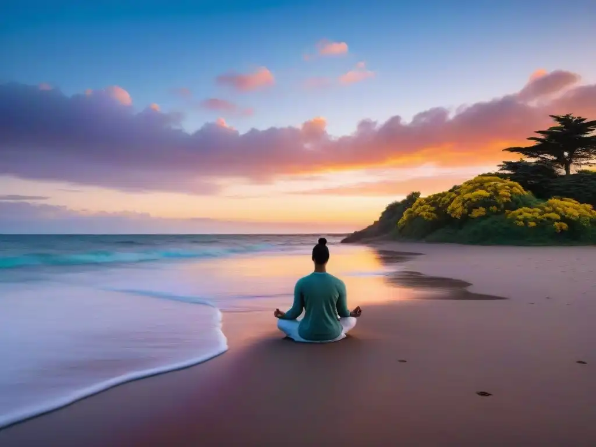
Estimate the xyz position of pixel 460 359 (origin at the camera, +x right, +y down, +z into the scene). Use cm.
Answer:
(167, 140, 441)

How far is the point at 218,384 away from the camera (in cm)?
381

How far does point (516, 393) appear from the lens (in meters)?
3.46

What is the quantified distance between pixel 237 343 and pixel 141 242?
231ft

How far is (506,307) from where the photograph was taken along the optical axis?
735 centimetres

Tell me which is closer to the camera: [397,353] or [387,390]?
[387,390]

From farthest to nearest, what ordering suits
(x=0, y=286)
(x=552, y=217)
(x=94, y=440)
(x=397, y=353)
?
(x=552, y=217) → (x=0, y=286) → (x=397, y=353) → (x=94, y=440)

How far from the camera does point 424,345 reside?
5.01 metres

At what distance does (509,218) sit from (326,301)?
3068 centimetres

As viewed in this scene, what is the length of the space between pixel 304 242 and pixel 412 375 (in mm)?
64829

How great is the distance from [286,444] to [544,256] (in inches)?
770

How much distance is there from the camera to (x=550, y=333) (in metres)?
5.42

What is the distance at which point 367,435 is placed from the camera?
9.23 ft

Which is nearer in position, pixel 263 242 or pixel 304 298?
pixel 304 298

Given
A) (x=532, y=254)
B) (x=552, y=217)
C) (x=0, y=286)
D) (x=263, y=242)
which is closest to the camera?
(x=0, y=286)

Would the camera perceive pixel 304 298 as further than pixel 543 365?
Yes

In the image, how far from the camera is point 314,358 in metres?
4.57

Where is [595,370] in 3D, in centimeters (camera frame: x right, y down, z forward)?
(278, 137, 401)

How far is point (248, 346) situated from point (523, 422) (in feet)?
10.0

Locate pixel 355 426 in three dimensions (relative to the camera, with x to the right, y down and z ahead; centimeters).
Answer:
(39, 139, 293)

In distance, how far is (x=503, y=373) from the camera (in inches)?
156

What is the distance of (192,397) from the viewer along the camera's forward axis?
138 inches

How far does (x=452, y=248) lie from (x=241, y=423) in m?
27.8
